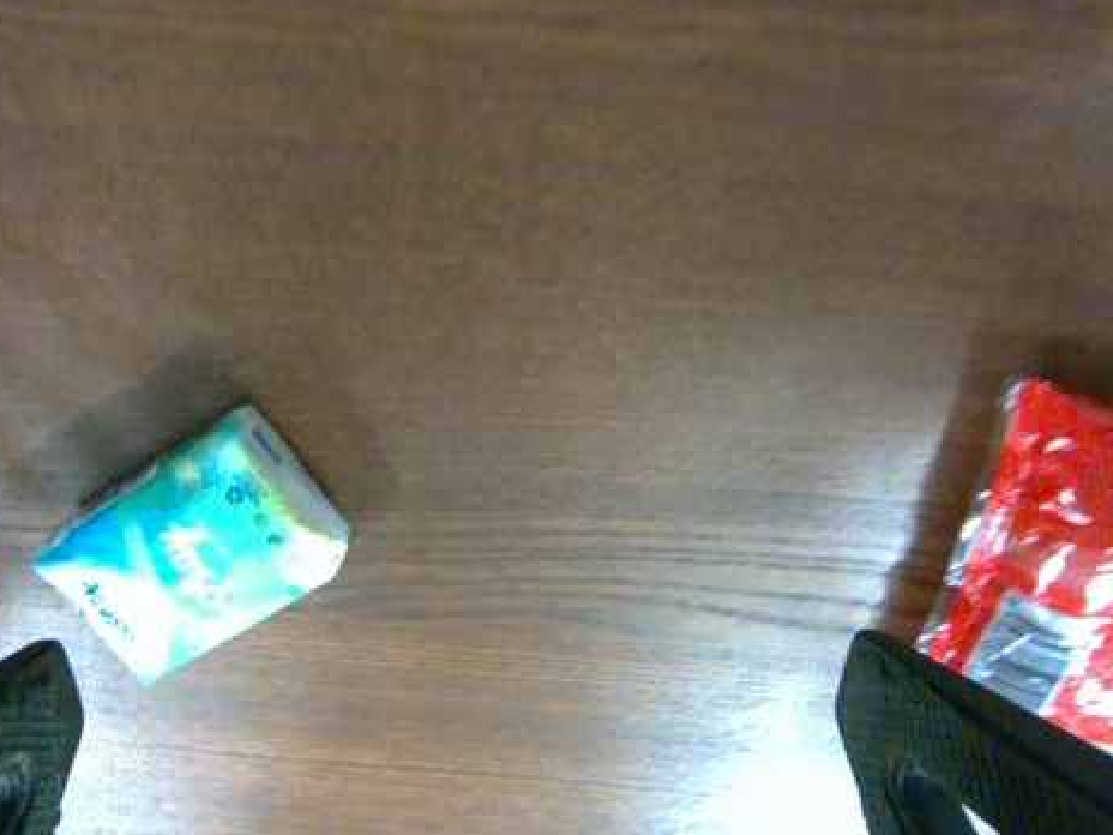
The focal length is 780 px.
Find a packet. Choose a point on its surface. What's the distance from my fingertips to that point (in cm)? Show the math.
Where the fingertips would meet: at (457, 680), depth ≈ 9.5 cm
Packet: at (209, 543), depth ≈ 21.3 cm
Ahead = object depth − fingertip depth = 21.3 − 9.5 = 11.8 cm
Right of the fingertips ≈ -6.9 cm
Down from the fingertips ≈ 0.4 cm
Straight-line distance = √(ahead² + right² + down²) = √(11.8² + (-6.9)² + 0.4²) = 13.7 cm
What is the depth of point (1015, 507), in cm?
21.3
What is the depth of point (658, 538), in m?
0.24
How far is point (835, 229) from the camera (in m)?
0.20
